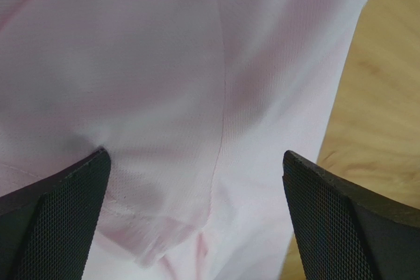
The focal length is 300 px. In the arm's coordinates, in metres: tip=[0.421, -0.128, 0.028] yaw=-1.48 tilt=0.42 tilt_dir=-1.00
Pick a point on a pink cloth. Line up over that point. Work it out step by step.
Pink cloth: at (160, 71)
Where the gripper would land: (183, 134)
Error right in the image ≈ -0.010 m
Error up in the image ≈ 0.041 m
Image right, in the arm's axes = (cos(yaw), sin(yaw)) = (cos(-1.48), sin(-1.48)) = (0.091, -0.996)
Image up, in the arm's axes = (-sin(yaw), cos(yaw)) = (0.996, 0.091)
Move = error right * image right + error up * image up = -0.010 * (0.091, -0.996) + 0.041 * (0.996, 0.091) = (0.040, 0.014) m
Goal = tip + move = (0.421, -0.128) + (0.040, 0.014) = (0.461, -0.114) m
Length of the move = sqrt(0.040^2 + 0.014^2) = 0.042 m
Lined up already (within 0.02 m)? 0.042 >= 0.02, so no
